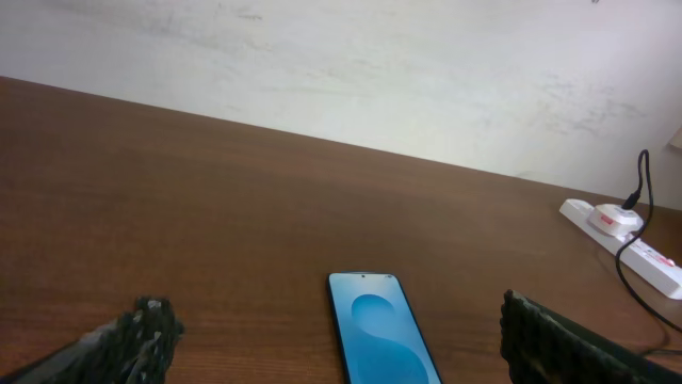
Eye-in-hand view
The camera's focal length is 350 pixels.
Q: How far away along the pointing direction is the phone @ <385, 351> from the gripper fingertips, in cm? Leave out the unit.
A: 12.4
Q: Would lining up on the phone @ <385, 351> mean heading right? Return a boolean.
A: true
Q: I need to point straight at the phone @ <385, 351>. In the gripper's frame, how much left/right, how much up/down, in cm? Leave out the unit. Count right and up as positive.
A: [3.6, -16.7]
